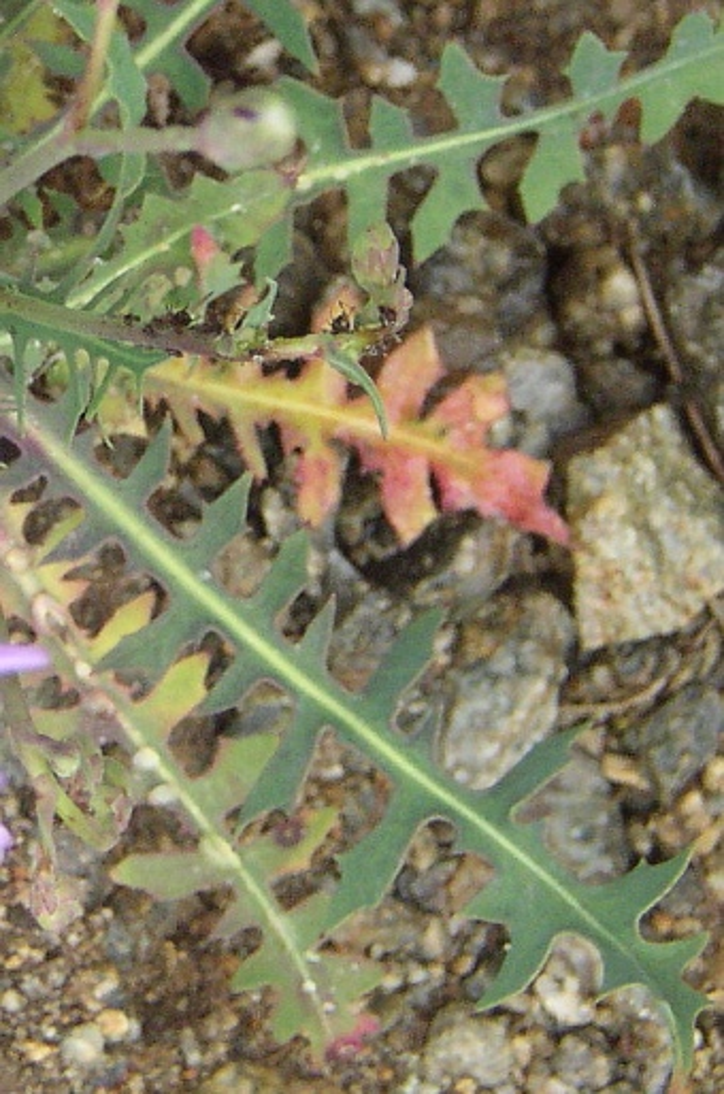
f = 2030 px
[request] Does a 3 centimeters opening suffice to grasp the pebble @ column 503, row 686 across its width? Reply YES or NO.
[reply] YES
[request] How wide is the leaf midrib @ column 299, row 677 from the gripper's point of view in cm?
[reply] Probably around 0.2 centimeters.
[request] Estimate the distance from the camera to the pebble @ column 503, row 686. Answer in cm.
[reply] 25.1 centimeters.
